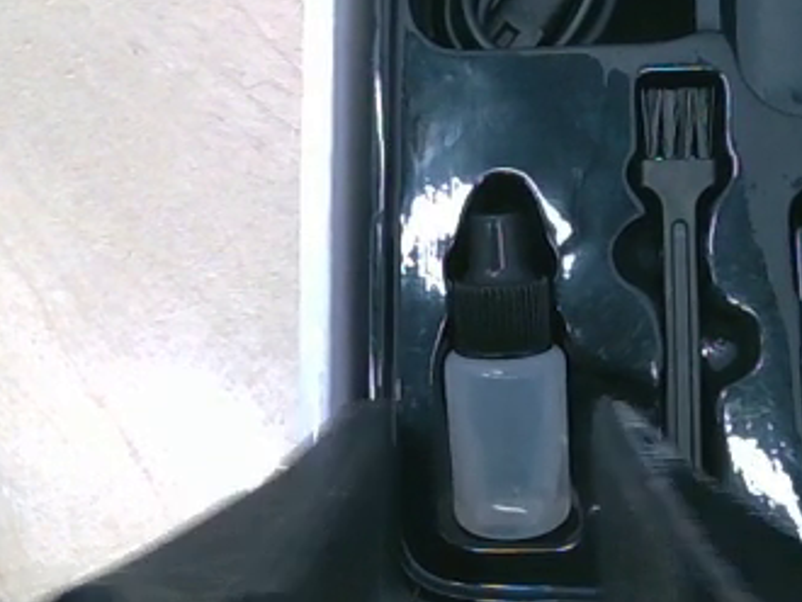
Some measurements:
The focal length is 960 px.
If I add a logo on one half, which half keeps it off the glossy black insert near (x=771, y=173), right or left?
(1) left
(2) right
(1)
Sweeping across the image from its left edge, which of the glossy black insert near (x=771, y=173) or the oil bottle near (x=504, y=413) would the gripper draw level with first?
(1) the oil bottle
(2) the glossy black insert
(1)
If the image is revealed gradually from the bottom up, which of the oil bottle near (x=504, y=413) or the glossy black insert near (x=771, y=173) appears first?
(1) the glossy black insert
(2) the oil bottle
(2)
